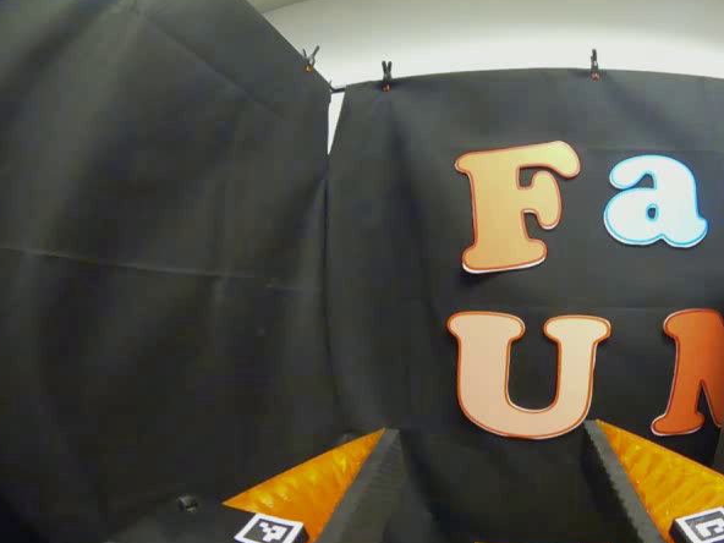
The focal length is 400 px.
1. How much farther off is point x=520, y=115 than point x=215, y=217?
177 mm
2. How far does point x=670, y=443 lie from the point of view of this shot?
561 mm
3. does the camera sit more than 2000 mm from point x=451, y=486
no
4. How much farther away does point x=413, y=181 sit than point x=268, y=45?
206 mm
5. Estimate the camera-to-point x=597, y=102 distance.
754 mm
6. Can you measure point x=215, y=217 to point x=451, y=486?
870 mm
